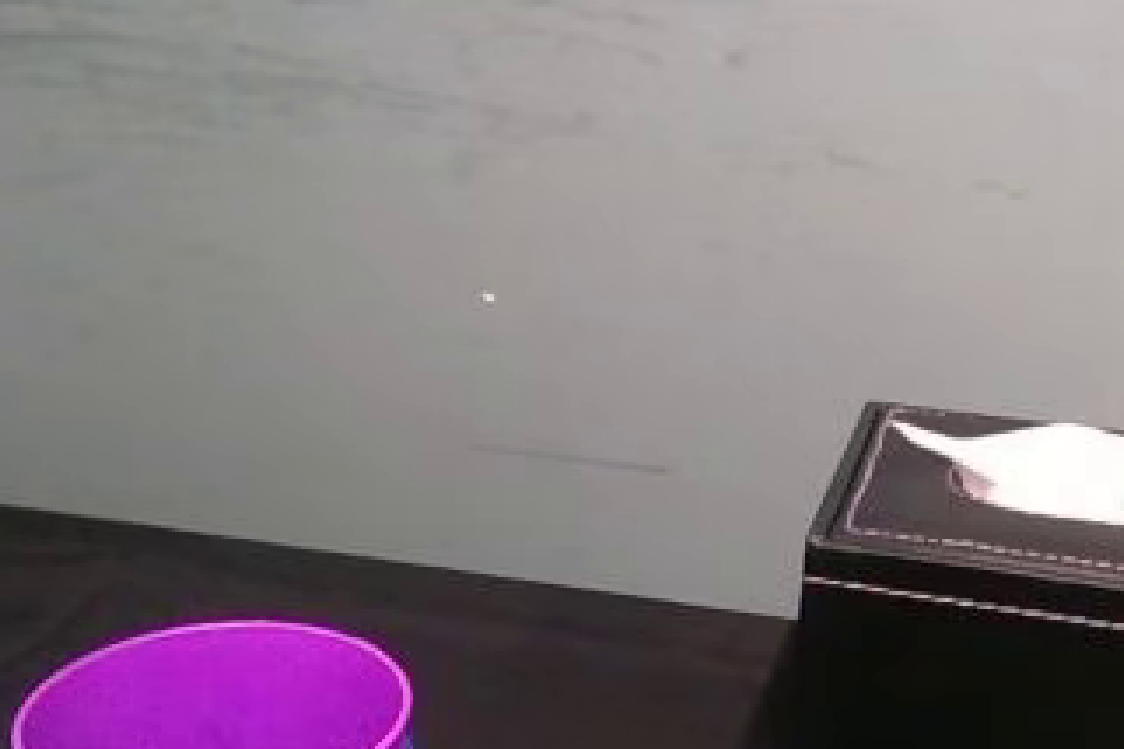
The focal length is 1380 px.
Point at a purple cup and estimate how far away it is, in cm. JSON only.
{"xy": [222, 747], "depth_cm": 26.0}
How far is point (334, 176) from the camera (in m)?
0.762
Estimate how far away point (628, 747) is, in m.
0.427
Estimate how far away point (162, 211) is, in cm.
79.2
